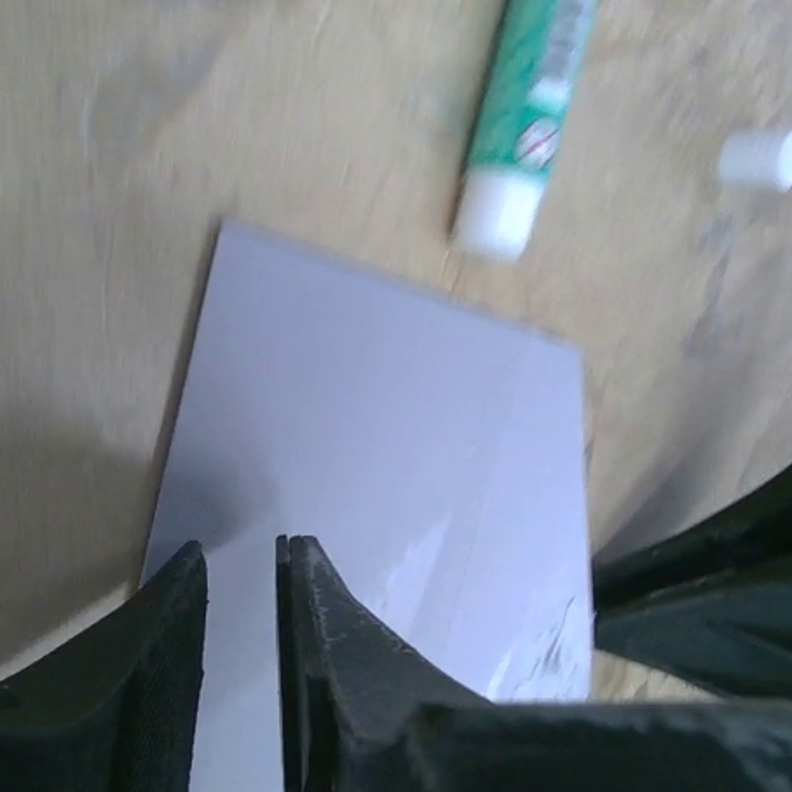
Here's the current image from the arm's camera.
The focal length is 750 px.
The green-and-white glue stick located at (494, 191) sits 18 cm from the camera.
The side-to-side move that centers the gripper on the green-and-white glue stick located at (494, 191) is 6 cm right.
